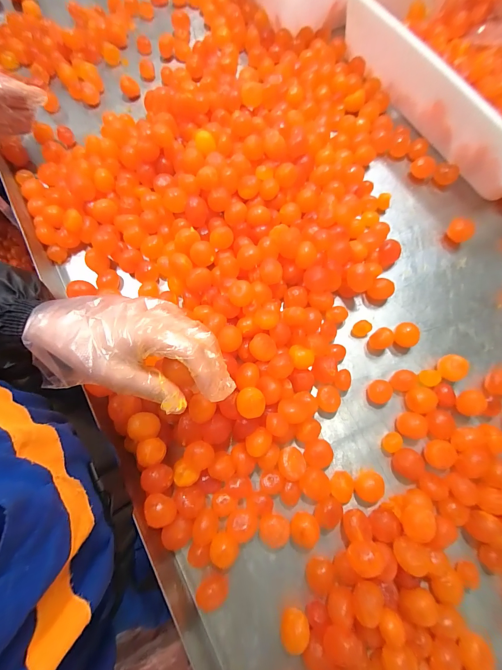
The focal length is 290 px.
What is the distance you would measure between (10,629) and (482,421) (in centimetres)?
44.4

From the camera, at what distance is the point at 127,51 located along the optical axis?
1.740ft

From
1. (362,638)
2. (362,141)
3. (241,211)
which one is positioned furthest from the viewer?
(362,141)

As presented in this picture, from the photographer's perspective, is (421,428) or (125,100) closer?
(421,428)

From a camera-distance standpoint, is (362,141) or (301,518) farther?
(362,141)

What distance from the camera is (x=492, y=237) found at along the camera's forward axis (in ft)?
1.41

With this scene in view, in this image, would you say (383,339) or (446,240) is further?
(446,240)

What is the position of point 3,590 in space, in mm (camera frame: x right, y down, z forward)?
(-119, 122, 138)

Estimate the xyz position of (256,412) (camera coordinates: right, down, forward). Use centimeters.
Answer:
(0.6, 8.0, 30.0)

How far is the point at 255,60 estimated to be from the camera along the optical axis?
49.2 cm

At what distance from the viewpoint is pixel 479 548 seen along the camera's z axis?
31.5cm

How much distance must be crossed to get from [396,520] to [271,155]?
1.616 ft

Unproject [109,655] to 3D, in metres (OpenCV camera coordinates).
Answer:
(-0.119, 0.268, 0.242)

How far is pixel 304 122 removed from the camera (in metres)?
0.45

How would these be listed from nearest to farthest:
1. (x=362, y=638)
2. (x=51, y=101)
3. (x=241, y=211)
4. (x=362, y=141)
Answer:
1. (x=362, y=638)
2. (x=241, y=211)
3. (x=362, y=141)
4. (x=51, y=101)

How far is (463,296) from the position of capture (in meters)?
0.39

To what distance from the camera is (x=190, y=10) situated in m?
0.55

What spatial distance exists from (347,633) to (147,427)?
267 millimetres

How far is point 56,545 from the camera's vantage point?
0.568 ft

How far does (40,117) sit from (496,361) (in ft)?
2.56

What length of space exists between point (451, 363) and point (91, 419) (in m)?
0.41

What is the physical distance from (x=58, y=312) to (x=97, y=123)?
43.0cm

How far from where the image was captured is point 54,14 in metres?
0.60
